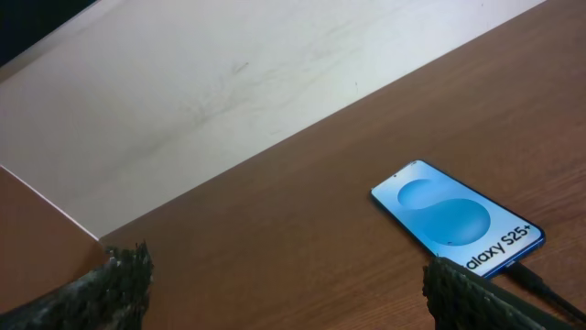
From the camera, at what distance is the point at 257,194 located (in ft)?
1.63

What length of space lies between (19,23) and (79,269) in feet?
1.59

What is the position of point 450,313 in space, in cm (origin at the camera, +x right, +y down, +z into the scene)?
(4.5, 4.3, 8.5)

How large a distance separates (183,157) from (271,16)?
1.091 ft

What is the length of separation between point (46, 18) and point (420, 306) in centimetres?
70.2

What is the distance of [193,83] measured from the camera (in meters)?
0.56

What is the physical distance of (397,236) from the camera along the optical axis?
0.29 m

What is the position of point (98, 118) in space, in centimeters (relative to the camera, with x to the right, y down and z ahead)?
(-38.4, -9.2, 58.1)

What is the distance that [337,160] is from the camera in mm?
459

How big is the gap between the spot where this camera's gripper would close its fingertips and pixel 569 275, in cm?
22.1

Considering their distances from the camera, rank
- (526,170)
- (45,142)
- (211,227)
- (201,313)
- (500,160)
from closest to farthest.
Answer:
1. (526,170)
2. (500,160)
3. (201,313)
4. (211,227)
5. (45,142)

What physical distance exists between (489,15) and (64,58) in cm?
77.9

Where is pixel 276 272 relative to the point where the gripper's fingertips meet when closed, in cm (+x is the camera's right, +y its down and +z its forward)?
(-1.9, 8.8, 24.3)

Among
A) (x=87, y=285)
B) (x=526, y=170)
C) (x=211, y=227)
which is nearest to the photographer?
(x=87, y=285)

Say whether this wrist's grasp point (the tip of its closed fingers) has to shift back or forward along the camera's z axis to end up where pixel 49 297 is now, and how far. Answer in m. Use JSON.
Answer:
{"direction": "back", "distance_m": 0.033}

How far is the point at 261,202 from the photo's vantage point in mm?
474

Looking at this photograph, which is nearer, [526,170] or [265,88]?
[526,170]

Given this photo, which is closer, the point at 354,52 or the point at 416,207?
the point at 416,207

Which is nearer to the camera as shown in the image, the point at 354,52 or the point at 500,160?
the point at 500,160

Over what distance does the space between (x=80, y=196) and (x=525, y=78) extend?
0.85 meters

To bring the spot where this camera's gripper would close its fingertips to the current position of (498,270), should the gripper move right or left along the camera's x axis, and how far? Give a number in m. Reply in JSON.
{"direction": "right", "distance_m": 0.154}

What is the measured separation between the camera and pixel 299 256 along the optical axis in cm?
34.0

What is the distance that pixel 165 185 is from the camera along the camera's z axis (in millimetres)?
660

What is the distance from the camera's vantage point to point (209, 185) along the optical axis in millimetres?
633

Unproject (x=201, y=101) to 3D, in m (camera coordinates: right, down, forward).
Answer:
(-0.179, -0.125, 0.579)

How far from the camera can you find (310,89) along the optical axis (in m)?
0.58

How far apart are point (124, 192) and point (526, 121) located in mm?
728
